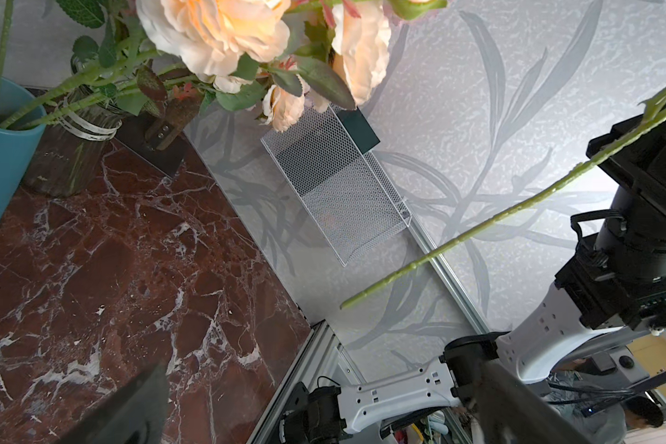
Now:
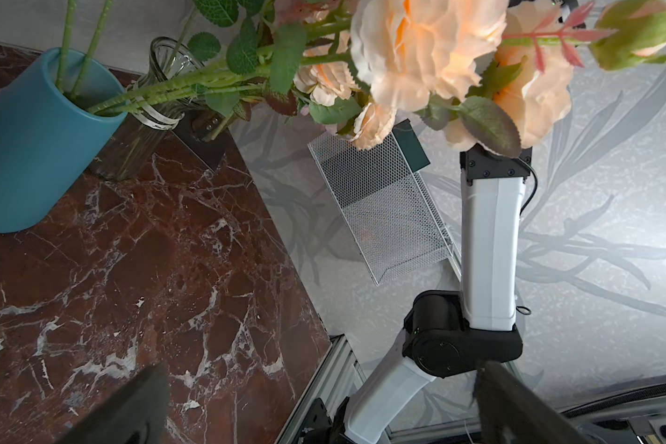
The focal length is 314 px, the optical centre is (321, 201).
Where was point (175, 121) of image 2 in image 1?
[112, 131]
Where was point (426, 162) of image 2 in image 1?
[376, 141]
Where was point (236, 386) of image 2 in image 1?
[210, 379]
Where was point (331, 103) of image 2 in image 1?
[236, 90]
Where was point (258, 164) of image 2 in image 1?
[220, 166]
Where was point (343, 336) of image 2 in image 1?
[324, 321]
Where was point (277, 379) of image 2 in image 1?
[255, 369]
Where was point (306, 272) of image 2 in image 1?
[281, 264]
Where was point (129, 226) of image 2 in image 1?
[83, 240]
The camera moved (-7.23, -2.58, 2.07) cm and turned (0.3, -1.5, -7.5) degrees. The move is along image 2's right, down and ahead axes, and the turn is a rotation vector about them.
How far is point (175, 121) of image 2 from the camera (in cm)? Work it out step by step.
In image 1: (112, 131)
Lens distortion: small
With the camera's turn undone = (112, 131) rotated by (-0.3, 1.5, 7.5) degrees = (134, 108)
Disparity in x = 134 − 175 = -41 px
Pixels from centre = 134 − 321 = -187 px
Depth = (focal length × move right − pixels from centre × move ahead) ÷ disparity = (314 × (-7.23) − (-187) × 2.07) ÷ (-41) = (-2270.22 − (-387.09)) ÷ (-41) = -1883.13 ÷ (-41) = 45.9 cm
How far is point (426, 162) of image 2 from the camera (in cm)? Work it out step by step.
In image 1: (376, 141)
Lens distortion: small
With the camera's turn undone = (376, 141) rotated by (-0.3, 1.5, 7.5) degrees = (392, 151)
Disparity in x = 392 − 426 = -34 px
Pixels from centre = 392 − 321 = 71 px
Depth = (focal length × move right − pixels from centre × move ahead) ÷ disparity = (314 × (-7.23) − 71 × 2.07) ÷ (-34) = (-2270.22 − 146.97) ÷ (-34) = -2417.19 ÷ (-34) = 71.1 cm
